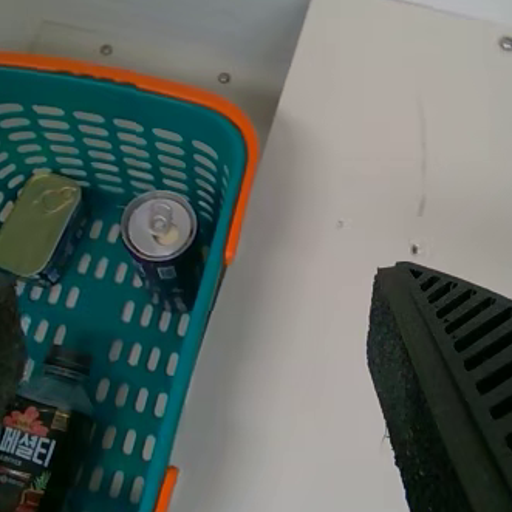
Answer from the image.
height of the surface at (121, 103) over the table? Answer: about 0.021 metres
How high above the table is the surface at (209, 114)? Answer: about 0.043 metres
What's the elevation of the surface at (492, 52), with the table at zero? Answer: about 0.000 metres
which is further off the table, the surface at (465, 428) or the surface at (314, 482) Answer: the surface at (465, 428)
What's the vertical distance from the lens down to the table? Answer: about 0.416 metres
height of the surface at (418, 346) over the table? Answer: about 0.320 metres
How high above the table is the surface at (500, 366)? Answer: about 0.328 metres
